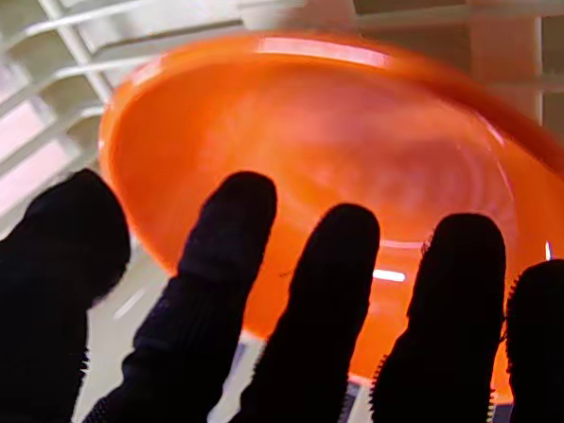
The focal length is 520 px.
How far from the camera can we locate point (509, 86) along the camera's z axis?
0.144 meters

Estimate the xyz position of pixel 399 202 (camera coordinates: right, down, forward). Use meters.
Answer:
(0.040, -0.003, 0.185)

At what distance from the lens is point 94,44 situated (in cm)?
21.2

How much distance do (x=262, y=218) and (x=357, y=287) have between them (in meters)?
0.029

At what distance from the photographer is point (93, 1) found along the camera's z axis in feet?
0.649

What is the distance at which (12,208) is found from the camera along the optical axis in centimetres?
23.1

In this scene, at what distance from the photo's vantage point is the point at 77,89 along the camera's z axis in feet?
0.735

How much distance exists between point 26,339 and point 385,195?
0.466ft

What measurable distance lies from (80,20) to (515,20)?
0.151 meters

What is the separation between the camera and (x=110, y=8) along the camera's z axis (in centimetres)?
18.7

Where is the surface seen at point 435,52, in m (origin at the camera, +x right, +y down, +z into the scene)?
(0.042, -0.044, 0.148)

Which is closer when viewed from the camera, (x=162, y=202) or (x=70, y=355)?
(x=70, y=355)

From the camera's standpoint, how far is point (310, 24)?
0.159 m

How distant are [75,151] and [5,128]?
0.106ft

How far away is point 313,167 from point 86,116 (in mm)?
115

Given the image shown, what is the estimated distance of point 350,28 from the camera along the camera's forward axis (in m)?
0.154

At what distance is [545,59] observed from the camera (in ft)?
0.458

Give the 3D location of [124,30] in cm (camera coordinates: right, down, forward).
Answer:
(-6.4, -7.3, 20.6)

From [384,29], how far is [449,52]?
19mm
